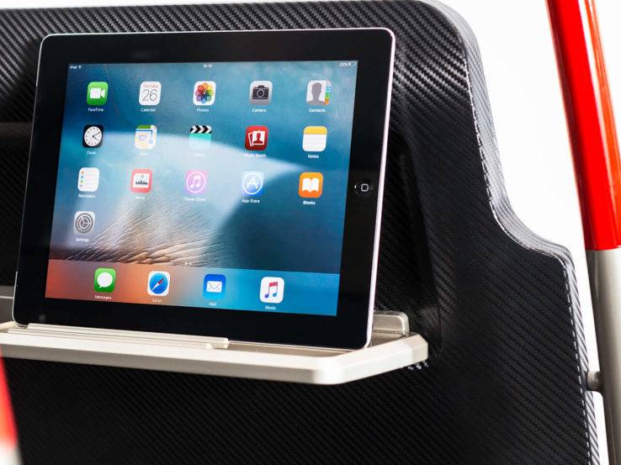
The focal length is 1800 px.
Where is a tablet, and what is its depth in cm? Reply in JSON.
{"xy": [207, 185], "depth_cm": 114.5}
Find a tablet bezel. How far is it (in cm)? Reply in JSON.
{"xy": [216, 50], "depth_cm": 115.5}
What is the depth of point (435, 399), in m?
1.16
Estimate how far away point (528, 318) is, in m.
1.12
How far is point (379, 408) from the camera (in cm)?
117.3
